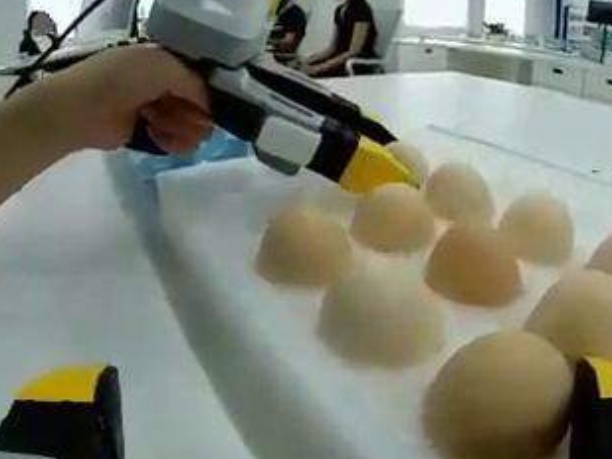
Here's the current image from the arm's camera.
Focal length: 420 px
Q1. which of point column 250, row 398 and the large egg at column 498, row 404 does the camera see from farther away
A1. Of the pair point column 250, row 398 and the large egg at column 498, row 404, the one farther out is point column 250, row 398.

Q2. Please determine how far apart the large egg at column 498, row 404 and point column 375, row 208 are. I need it in m.
A2. Point column 375, row 208 lies at a distance from the large egg at column 498, row 404 of about 0.124m.

Q3. Is it the case that point column 466, row 323 lies farther from the camera than point column 432, row 155? True or false?
A3. False

Q4. What depth does the camera see point column 189, row 232 at (m)?
A4. The depth of point column 189, row 232 is 0.213m.

Q5. What is the distance between the camera and point column 367, row 230 (m)?
A5. Seen from the camera, point column 367, row 230 lies at a depth of 0.196m.

Q6. What's the 3D distance point column 250, row 398 to point column 189, row 232 (m)?
A6. In the real scene, point column 250, row 398 and point column 189, row 232 are separated by 0.095m, point to point.

Q7. Distance from camera to point column 375, row 208 minus distance to point column 416, row 432: what is it (m)?
A7. The depth gap between point column 416, row 432 and the farther point column 375, row 208 is 0.096m.

Q8. Please determine how far apart point column 432, row 155 and point column 416, row 432 are. I need it in m.
A8. A straight line from point column 432, row 155 to point column 416, row 432 would be 0.357m long.

